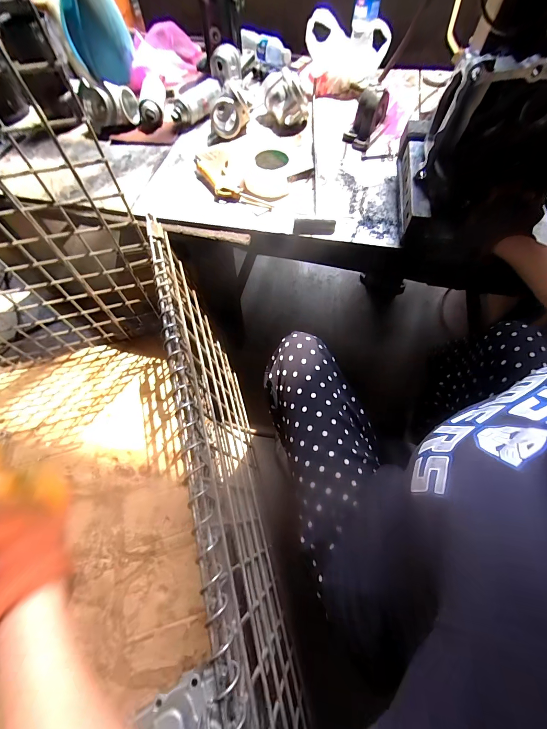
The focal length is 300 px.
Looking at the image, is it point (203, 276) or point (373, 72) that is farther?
point (373, 72)

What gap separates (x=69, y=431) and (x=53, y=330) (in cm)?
25.8

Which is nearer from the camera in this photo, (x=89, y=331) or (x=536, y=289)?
(x=536, y=289)

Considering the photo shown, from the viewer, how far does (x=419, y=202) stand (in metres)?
0.513

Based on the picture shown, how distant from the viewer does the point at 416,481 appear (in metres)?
0.212

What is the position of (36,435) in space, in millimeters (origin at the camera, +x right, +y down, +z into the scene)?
(-594, 177, 742)

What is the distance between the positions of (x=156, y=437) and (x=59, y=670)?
558mm

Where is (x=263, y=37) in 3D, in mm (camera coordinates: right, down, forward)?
(-28, -938, 850)

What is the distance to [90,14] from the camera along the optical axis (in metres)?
0.688

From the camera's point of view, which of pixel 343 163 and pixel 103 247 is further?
pixel 343 163

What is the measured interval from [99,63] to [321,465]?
3.577ft

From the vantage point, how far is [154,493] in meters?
0.684

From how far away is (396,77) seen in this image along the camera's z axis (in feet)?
2.913

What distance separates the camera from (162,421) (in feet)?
2.470

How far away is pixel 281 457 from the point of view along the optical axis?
2.993 feet

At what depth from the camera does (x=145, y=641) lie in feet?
1.851

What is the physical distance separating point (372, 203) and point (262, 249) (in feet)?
0.840

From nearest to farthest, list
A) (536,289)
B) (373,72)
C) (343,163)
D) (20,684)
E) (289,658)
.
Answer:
(20,684), (536,289), (289,658), (343,163), (373,72)

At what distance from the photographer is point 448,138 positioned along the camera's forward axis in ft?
1.693

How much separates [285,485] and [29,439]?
2.230 feet

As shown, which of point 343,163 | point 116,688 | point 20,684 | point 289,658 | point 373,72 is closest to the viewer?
point 20,684

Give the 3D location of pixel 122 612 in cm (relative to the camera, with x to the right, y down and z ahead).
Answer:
(-29.9, 49.2, 58.8)

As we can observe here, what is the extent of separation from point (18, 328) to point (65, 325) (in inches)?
3.67
